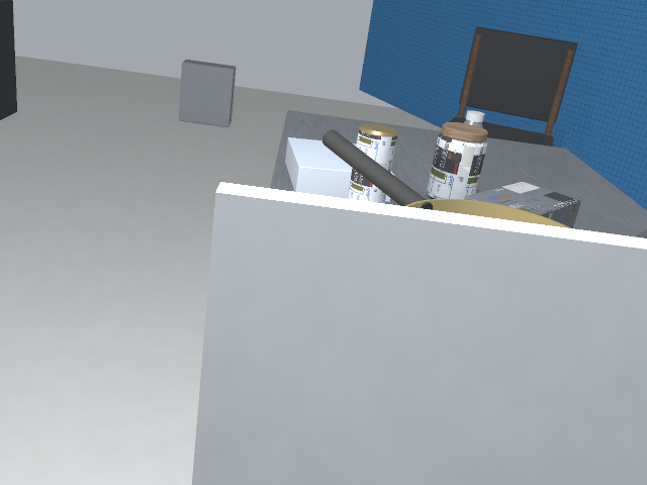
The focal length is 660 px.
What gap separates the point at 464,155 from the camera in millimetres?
1019

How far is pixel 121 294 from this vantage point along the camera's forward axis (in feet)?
6.627

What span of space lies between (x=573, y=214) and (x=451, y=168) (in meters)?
0.192

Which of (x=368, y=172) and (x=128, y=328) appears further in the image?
(x=128, y=328)

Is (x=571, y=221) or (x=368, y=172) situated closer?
(x=368, y=172)

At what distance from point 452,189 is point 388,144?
207 mm

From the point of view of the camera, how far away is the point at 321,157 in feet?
3.444

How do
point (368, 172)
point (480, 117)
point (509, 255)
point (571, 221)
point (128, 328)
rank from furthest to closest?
point (128, 328), point (480, 117), point (571, 221), point (368, 172), point (509, 255)

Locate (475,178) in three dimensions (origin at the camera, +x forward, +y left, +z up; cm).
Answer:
(104.5, -24.0, 10.1)

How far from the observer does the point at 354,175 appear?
2.965 feet

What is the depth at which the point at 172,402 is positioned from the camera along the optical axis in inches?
62.34

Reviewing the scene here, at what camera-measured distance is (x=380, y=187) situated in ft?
2.386

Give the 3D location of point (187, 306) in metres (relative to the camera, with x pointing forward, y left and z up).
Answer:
(2.010, 0.415, -0.196)

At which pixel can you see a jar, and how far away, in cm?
[457, 161], 102.4 cm

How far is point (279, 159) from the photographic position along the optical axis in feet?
3.819

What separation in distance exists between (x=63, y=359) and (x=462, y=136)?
1.193m

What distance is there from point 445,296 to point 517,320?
50 millimetres

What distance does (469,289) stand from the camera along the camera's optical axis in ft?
1.366
